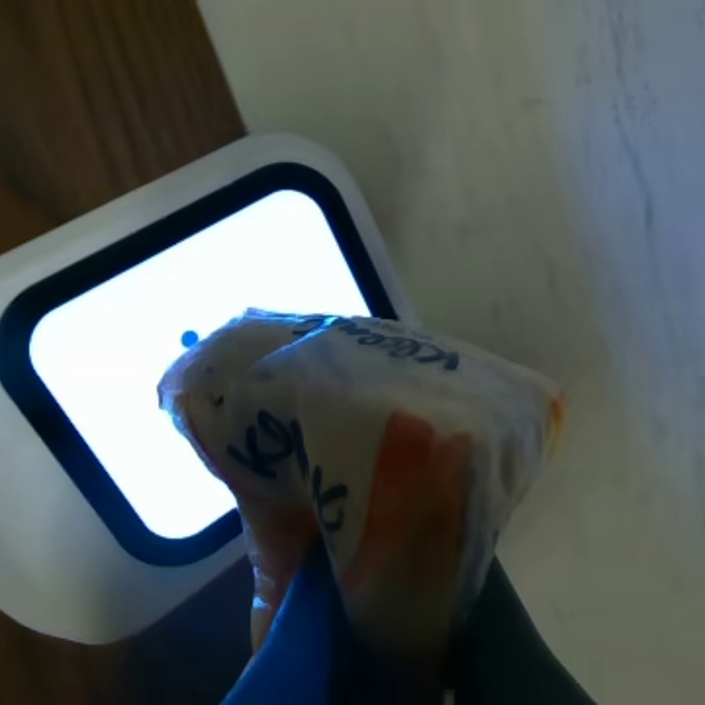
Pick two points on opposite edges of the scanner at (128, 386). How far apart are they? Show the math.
Real size ≈ 8.9 cm
Edge pixels: (53, 231), (223, 582)
Apparent size = √((223 - 53)² + (582 - 231)²) = 390 px
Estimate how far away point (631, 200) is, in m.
0.169
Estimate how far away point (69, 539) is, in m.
0.135
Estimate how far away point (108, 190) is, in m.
0.206
